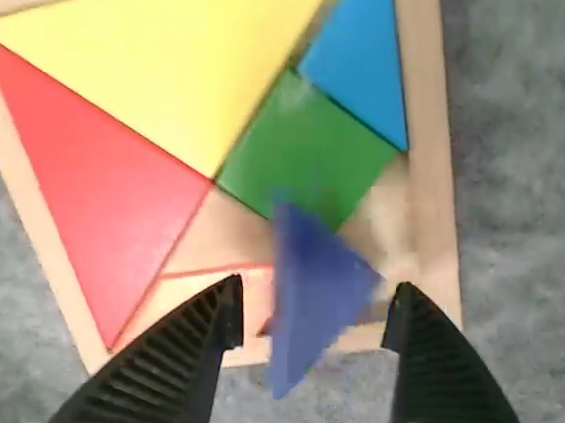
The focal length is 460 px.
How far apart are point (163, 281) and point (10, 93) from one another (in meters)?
0.076

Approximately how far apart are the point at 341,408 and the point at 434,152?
0.100m

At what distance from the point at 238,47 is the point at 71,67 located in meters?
0.050

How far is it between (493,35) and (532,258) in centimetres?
6.6

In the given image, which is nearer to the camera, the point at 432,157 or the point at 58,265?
the point at 432,157

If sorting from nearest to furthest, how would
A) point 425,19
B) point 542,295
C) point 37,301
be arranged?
1. point 425,19
2. point 542,295
3. point 37,301

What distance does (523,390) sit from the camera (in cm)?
16.1

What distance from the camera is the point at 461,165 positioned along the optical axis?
5.30 inches

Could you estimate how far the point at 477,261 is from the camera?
0.145 meters

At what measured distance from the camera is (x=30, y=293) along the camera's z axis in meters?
0.172

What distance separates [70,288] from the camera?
0.165 metres

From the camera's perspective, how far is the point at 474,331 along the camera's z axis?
15.5 cm

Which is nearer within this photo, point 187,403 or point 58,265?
point 187,403

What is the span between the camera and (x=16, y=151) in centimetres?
14.8

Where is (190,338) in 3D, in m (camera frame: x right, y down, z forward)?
(-0.021, 0.029, 0.105)

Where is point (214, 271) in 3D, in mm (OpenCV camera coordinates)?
(-23, 20, 156)

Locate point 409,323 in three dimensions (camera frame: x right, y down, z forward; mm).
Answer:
(30, 27, 112)

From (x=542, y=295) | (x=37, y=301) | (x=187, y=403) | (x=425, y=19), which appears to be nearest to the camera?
(x=187, y=403)

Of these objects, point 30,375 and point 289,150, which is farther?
point 30,375

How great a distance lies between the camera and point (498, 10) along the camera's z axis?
0.390 feet

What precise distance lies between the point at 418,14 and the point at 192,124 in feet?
0.225

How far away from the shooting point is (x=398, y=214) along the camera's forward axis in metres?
0.145

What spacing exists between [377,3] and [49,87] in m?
0.097
